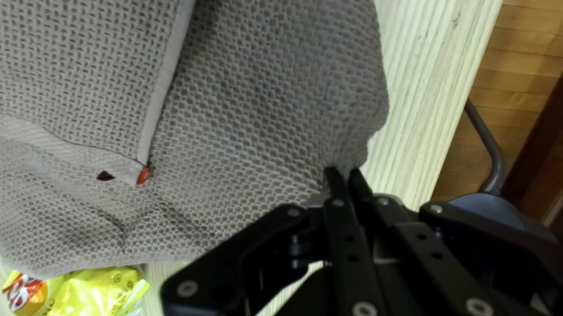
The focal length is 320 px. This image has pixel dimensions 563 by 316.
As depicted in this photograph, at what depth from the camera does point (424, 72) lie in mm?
237

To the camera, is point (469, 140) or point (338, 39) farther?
point (469, 140)

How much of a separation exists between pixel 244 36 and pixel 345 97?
0.07 metres

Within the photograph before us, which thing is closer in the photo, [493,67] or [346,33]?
[346,33]

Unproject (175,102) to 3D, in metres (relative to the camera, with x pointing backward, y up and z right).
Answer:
(-0.190, 0.031, -0.065)

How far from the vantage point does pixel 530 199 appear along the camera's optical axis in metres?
1.05

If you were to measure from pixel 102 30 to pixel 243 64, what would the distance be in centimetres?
7.6

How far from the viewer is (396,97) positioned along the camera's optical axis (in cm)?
24.6

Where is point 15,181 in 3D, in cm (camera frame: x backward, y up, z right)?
(-23.0, -1.9, -19.3)

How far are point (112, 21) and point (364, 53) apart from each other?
0.13 meters

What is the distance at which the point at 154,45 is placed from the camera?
0.17 metres

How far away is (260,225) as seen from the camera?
11.1 cm

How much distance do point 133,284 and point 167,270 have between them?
0.04 metres

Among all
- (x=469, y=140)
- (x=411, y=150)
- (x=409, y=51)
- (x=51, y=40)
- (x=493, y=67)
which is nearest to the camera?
(x=51, y=40)

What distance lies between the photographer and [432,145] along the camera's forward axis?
0.27 metres

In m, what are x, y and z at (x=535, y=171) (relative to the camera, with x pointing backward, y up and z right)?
(-1.045, -0.056, 0.815)

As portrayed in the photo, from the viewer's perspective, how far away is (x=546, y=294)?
0.289ft

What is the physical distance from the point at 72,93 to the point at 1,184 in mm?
105

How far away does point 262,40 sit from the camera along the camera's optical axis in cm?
17.2

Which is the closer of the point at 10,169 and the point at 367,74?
the point at 367,74

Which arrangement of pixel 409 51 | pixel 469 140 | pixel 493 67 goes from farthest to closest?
pixel 469 140, pixel 493 67, pixel 409 51

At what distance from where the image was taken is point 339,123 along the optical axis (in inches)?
6.16

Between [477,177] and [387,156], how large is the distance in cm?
110.6
